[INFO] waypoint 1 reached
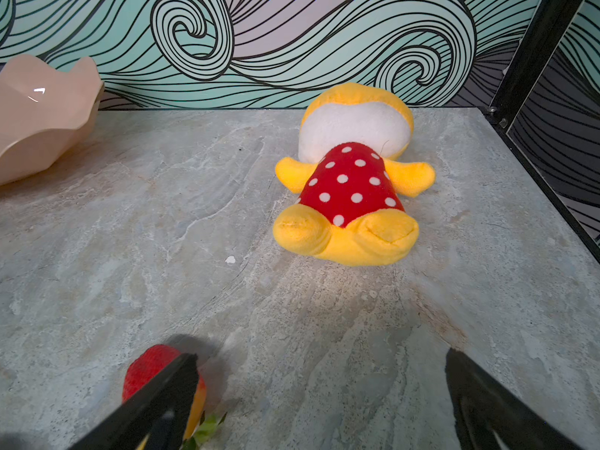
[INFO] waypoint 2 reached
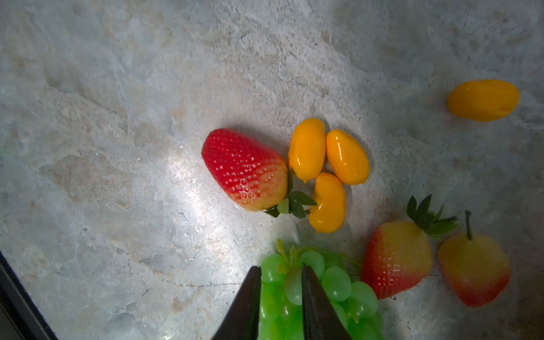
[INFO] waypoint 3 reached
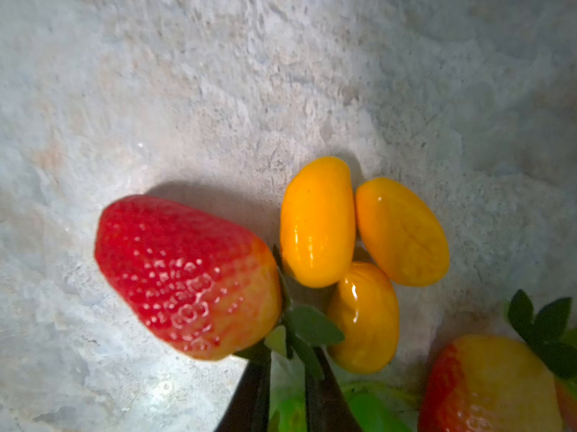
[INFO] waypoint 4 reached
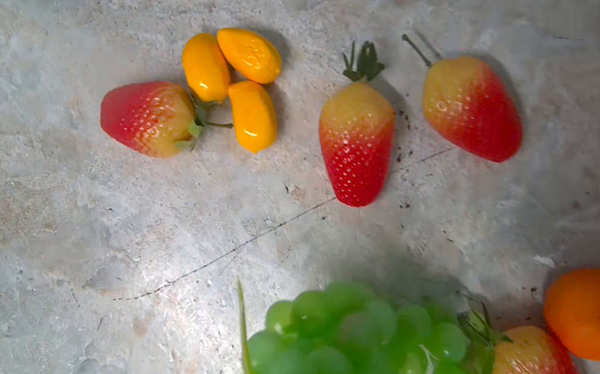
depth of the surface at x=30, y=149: 0.26 metres
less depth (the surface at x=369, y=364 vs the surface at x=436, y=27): the surface at x=369, y=364
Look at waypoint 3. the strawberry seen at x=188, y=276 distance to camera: 0.06 metres
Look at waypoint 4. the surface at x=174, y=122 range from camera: 0.22 metres
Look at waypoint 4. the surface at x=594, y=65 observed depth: 0.22 metres
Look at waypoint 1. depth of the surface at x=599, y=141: 0.26 metres
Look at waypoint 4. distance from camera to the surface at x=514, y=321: 0.21 metres
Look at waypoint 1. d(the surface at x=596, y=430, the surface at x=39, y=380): 0.34 metres
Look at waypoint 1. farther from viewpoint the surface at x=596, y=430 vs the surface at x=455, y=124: the surface at x=455, y=124
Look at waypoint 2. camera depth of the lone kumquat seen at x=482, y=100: 0.12 metres
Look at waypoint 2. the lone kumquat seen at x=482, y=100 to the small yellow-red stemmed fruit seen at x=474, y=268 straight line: 0.10 metres
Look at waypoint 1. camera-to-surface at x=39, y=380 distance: 0.18 metres
